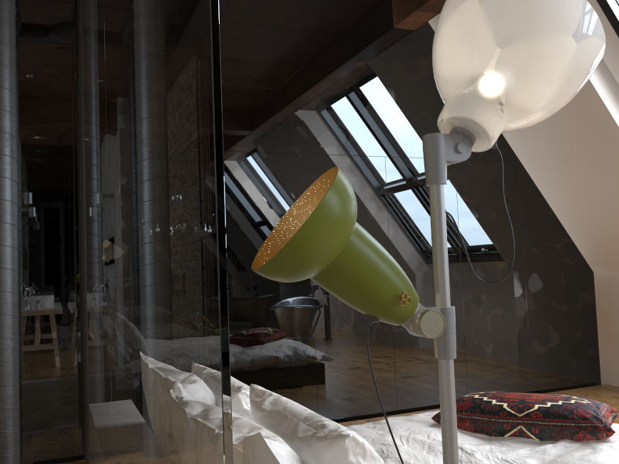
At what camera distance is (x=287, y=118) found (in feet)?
15.5

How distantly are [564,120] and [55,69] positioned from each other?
3.68 meters

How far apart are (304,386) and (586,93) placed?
2.94 m

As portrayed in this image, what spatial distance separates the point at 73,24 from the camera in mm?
4193

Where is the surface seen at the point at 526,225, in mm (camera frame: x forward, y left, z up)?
(5491, -1894, 56)

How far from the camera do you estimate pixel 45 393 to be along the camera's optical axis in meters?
3.98

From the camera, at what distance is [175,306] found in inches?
35.6

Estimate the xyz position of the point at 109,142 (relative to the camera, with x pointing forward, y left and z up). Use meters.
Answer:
(1.89, 0.60, 0.27)

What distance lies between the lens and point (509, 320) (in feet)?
17.6

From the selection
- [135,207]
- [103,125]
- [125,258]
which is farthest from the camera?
[103,125]

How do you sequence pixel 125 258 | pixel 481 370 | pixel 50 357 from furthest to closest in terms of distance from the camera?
pixel 481 370 > pixel 50 357 > pixel 125 258

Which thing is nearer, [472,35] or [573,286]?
[472,35]

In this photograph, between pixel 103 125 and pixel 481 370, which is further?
pixel 481 370

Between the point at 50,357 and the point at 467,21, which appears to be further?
the point at 50,357

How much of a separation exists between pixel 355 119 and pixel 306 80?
19.2 inches

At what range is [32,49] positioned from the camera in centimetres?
409

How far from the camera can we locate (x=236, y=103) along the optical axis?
4.58 meters

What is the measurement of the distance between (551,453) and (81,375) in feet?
9.47

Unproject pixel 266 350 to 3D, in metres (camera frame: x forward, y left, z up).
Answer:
(4.54, 0.31, -0.85)

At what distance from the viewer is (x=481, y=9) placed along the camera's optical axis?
35.7 inches

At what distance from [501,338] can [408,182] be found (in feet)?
5.09

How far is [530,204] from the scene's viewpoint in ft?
18.1

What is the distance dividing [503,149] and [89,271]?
377cm
